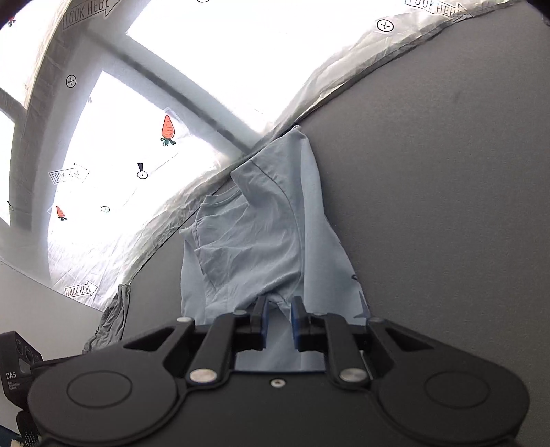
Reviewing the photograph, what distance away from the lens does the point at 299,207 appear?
28.7 centimetres

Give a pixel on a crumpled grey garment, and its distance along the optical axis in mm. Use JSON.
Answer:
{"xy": [112, 320], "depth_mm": 640}

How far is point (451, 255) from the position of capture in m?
0.156

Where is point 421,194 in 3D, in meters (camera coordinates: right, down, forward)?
(0.122, -0.037, 0.198)

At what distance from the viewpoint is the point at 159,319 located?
443 mm

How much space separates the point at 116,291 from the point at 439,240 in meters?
0.945

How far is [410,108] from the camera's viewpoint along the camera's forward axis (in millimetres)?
252

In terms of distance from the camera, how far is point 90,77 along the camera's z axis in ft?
0.985

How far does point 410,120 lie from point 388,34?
23.1 cm

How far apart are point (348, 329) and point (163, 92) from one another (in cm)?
46.3

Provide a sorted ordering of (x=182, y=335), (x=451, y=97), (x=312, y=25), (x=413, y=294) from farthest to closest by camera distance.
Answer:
1. (x=312, y=25)
2. (x=451, y=97)
3. (x=413, y=294)
4. (x=182, y=335)

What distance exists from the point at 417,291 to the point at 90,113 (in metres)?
0.586

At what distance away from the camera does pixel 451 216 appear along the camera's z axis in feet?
0.553

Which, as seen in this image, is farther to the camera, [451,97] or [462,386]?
[451,97]

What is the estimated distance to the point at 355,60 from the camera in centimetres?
35.1

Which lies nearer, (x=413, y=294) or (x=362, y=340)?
(x=362, y=340)

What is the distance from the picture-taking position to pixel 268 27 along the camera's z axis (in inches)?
11.75

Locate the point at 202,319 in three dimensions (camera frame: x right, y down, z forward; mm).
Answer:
(-105, 110, 319)
